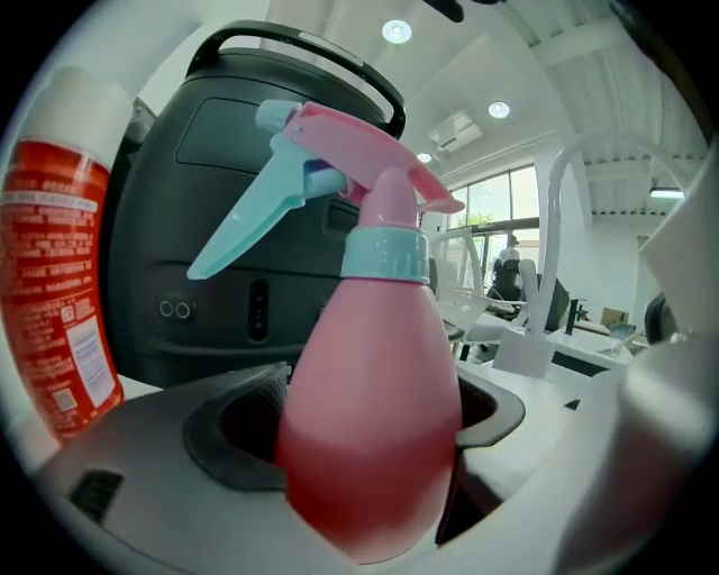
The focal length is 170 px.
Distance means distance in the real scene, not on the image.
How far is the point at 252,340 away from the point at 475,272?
892 millimetres

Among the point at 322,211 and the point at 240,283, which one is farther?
the point at 322,211

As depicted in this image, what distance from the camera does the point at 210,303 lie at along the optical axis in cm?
18.0

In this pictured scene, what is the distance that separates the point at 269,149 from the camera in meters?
0.188

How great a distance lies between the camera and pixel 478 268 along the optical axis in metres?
0.711

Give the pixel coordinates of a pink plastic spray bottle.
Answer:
(372,449)

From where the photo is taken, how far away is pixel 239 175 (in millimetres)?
176

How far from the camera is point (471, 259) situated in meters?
0.750

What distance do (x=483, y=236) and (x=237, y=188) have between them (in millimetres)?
6194

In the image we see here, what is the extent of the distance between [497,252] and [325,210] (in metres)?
5.792

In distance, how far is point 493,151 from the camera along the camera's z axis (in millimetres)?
3255

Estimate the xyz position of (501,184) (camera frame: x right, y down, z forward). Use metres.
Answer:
(4.341, -3.124, 3.854)

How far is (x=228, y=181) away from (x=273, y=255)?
121 mm

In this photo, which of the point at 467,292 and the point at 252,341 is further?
the point at 467,292

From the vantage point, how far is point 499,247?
4.150 metres

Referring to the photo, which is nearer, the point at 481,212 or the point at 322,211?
the point at 322,211

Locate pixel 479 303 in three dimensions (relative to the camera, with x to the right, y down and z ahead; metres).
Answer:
(0.572, 0.086, 0.719)

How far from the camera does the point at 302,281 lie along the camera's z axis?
0.828 ft
